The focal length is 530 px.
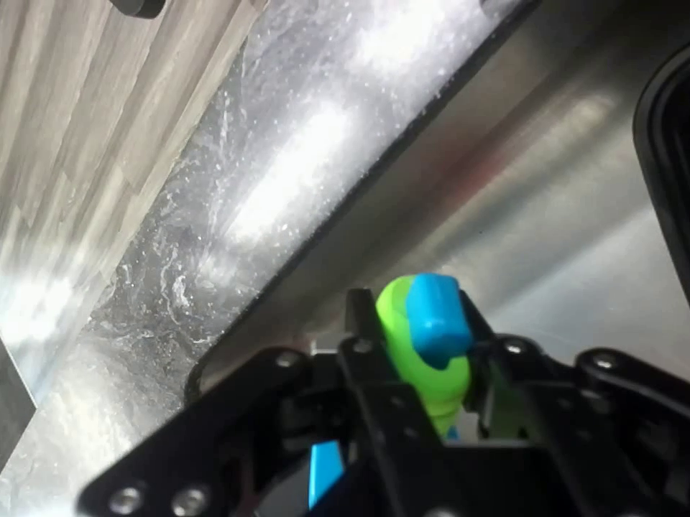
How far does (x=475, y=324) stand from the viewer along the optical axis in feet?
0.478

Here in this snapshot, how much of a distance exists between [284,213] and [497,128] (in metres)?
0.117

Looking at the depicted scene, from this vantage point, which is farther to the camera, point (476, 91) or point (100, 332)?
point (100, 332)

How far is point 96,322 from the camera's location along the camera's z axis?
13.82 inches

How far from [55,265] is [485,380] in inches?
86.23

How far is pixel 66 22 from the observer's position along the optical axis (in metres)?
1.625

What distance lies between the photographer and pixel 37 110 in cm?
183.5

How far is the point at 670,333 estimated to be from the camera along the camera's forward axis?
28.5 cm

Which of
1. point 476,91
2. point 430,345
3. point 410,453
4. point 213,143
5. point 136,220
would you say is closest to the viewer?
point 410,453

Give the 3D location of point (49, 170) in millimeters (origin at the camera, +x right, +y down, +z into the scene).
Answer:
(-1077, -321, 1867)

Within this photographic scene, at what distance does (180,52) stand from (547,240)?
1.295m

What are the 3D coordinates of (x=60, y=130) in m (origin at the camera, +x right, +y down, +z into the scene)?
(-0.983, -0.443, 1.771)

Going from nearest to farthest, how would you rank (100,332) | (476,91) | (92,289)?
(476,91)
(100,332)
(92,289)

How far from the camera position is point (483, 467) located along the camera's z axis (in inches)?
3.60

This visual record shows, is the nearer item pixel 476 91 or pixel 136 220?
pixel 476 91

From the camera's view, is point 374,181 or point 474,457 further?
point 374,181

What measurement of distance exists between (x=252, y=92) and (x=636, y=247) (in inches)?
8.32

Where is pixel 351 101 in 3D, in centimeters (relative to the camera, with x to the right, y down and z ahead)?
(0.2, -5.8, 19.6)

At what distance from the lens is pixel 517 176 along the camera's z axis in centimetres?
28.7

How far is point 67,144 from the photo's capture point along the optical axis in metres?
1.759

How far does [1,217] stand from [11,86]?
0.586 meters

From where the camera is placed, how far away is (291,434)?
0.118m

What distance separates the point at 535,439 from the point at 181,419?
0.211 ft
